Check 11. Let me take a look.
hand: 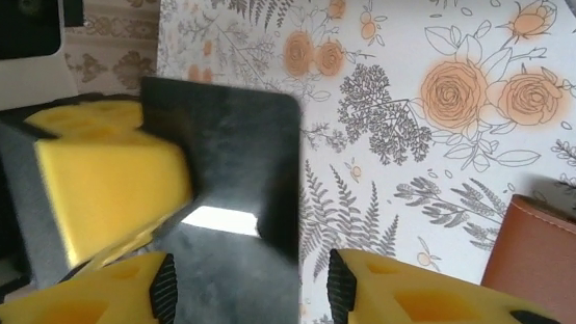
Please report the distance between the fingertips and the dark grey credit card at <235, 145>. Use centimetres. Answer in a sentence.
The gap from the gripper tips to the dark grey credit card at <235, 145> is around 2.8 cm.
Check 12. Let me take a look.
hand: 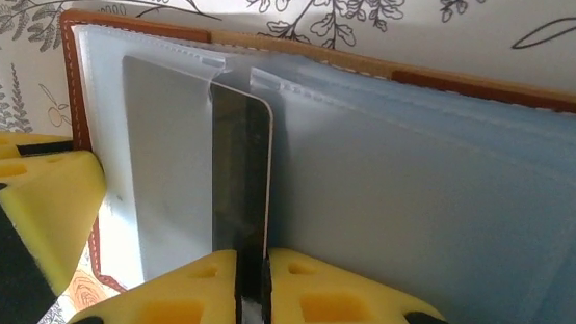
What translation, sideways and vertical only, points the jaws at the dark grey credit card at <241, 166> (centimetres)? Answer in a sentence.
Lining the jaws up with the dark grey credit card at <241, 166> requires a translation of 0.2 cm to the left and 2.4 cm up.
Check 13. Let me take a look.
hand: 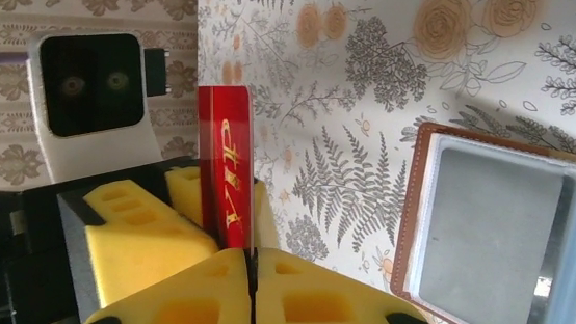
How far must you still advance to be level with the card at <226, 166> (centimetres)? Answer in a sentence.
To be level with the card at <226, 166>, the gripper must still advance 1.0 cm.
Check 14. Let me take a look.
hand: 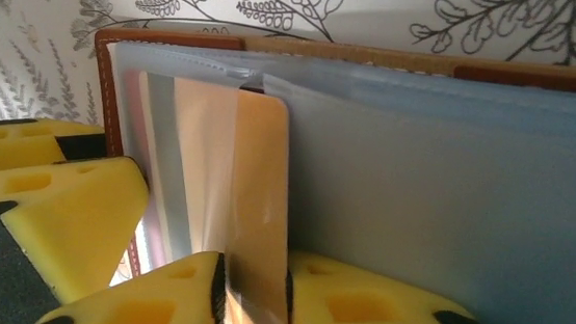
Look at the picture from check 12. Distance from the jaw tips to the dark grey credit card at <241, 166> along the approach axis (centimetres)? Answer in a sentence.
Only counting the approach direction, the dark grey credit card at <241, 166> is forward of the fingertip plane by 0.5 cm.
